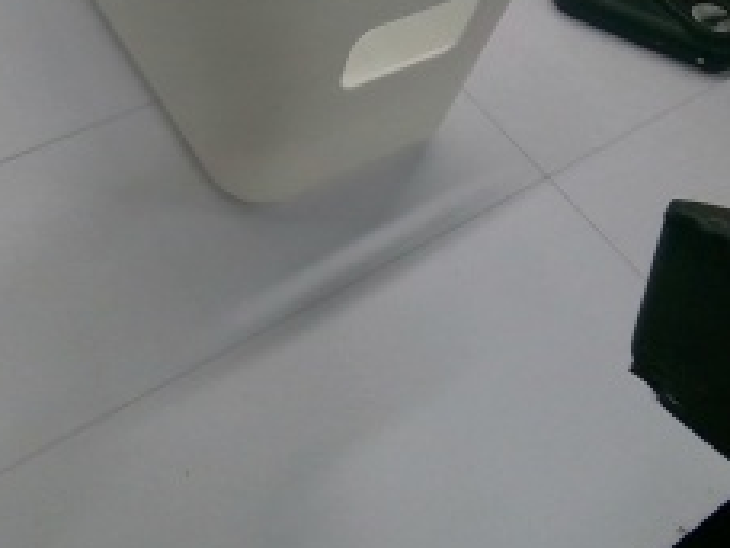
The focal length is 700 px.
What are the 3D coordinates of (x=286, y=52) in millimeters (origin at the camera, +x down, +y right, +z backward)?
(-50, -18, -158)

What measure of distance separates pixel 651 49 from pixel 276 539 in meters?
0.243

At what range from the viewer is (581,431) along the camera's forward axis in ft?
0.682

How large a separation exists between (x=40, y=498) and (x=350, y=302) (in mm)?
102

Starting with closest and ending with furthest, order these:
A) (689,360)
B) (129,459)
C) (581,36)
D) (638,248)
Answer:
(689,360)
(129,459)
(638,248)
(581,36)

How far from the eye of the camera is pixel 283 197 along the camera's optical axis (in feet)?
0.716

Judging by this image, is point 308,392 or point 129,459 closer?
point 129,459

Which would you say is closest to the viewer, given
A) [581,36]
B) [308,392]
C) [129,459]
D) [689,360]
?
[689,360]

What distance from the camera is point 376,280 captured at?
0.715 ft

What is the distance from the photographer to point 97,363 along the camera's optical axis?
18.5cm

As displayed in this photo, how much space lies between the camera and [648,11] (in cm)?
29.8

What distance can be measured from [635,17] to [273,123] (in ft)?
0.602

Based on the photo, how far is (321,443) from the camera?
0.618 feet

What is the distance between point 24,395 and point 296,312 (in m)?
0.080

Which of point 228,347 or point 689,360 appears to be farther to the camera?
point 228,347

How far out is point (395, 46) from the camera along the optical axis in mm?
243

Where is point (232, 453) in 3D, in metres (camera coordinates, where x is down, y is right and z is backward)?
(0.048, -0.036, -0.181)

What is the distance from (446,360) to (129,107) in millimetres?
135

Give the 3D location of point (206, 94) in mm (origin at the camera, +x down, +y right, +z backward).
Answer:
(-49, -44, -187)

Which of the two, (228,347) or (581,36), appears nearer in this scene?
(228,347)

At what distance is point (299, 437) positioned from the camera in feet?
0.615

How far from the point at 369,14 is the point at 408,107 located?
56 mm

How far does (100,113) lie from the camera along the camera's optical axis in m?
0.227
